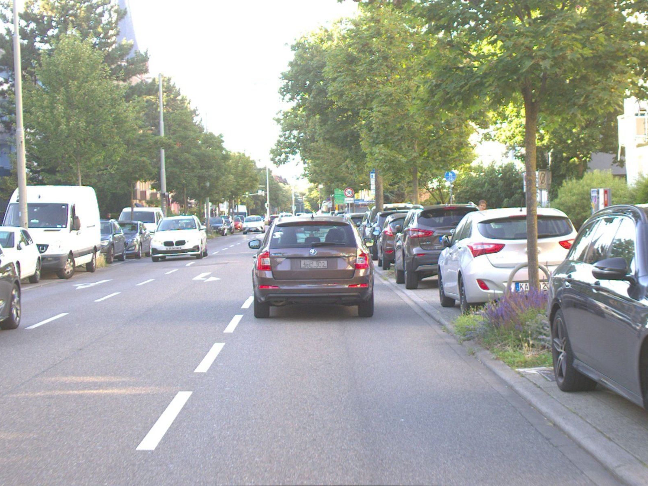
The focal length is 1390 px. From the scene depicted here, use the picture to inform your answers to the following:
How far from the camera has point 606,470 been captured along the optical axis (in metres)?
8.14

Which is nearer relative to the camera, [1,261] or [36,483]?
[36,483]

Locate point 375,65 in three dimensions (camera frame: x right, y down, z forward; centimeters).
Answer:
(119, -407, 3206)

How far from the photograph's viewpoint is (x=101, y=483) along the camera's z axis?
7.90 meters

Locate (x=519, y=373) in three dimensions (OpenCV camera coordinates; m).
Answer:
(1.78, 1.18, 12.65)

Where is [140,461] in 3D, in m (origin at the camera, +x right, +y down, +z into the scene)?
(-1.13, 1.34, 8.59)

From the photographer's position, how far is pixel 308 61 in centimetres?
4979

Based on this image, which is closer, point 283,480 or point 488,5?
point 283,480

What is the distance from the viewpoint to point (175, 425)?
1007 centimetres

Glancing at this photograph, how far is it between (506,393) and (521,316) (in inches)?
126

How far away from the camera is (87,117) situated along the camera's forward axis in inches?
1738

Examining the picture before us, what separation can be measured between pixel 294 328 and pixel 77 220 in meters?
21.7

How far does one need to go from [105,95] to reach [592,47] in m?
31.2

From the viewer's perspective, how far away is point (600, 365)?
33.2 feet

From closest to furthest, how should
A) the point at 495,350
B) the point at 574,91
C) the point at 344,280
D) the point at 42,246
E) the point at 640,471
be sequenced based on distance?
the point at 640,471 < the point at 495,350 < the point at 574,91 < the point at 344,280 < the point at 42,246

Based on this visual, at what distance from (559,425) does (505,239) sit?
847cm

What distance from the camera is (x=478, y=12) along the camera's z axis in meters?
15.8

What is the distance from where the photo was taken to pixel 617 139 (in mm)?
62568

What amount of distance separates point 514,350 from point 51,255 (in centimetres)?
2320

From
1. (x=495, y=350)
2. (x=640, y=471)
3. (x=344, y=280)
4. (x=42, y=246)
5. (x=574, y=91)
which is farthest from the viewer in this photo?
(x=42, y=246)

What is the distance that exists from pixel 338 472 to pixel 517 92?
8.55 m

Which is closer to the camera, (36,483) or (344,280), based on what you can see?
(36,483)

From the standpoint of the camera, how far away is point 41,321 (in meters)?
19.9
